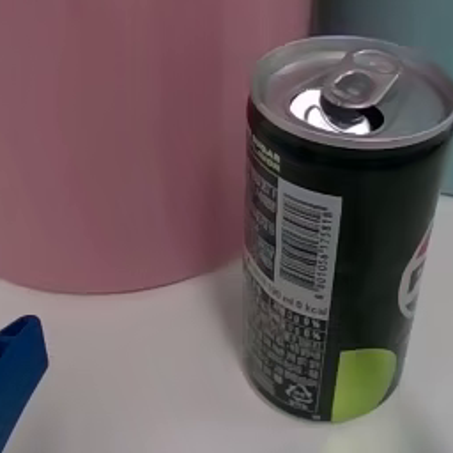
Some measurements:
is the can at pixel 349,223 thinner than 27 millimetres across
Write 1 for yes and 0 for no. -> 0
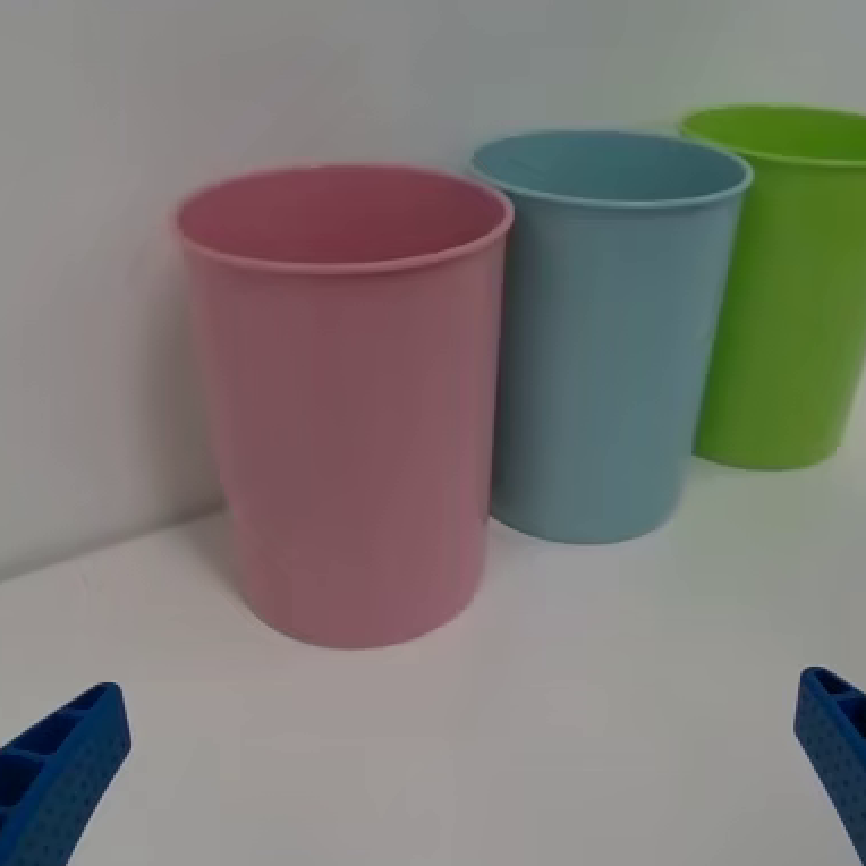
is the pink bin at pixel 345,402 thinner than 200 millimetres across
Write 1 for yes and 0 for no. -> 1
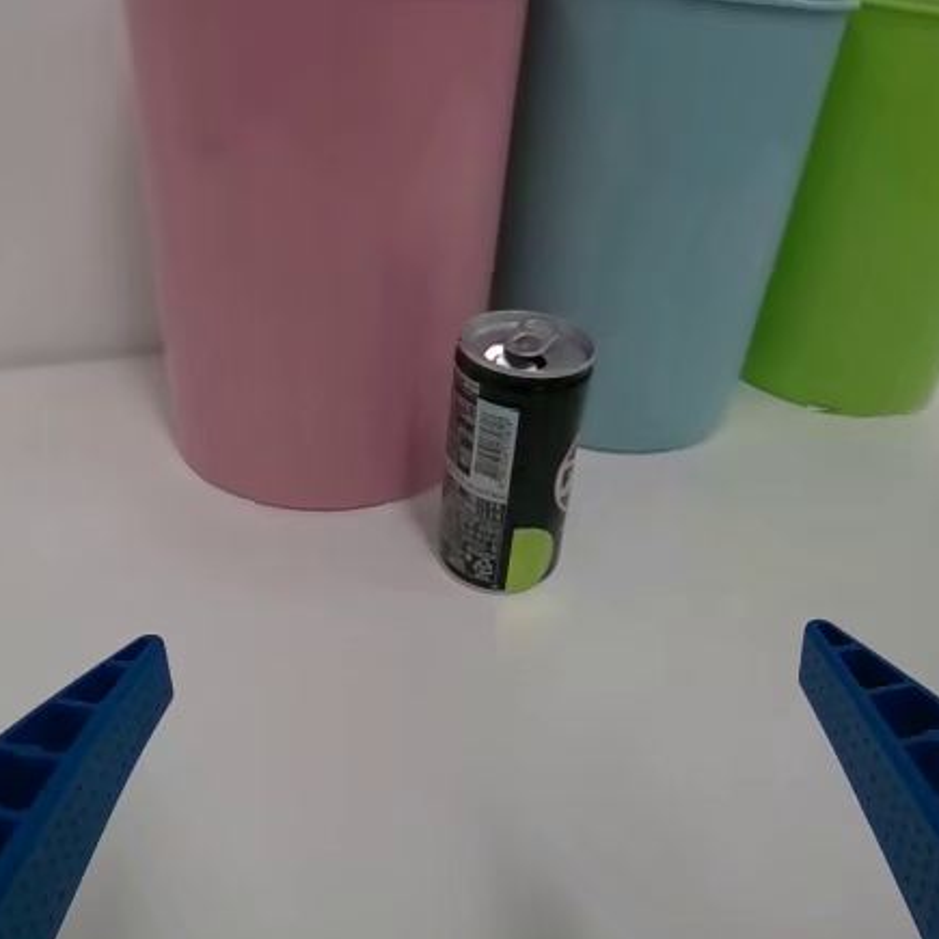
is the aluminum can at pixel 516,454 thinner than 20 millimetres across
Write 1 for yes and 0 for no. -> 0
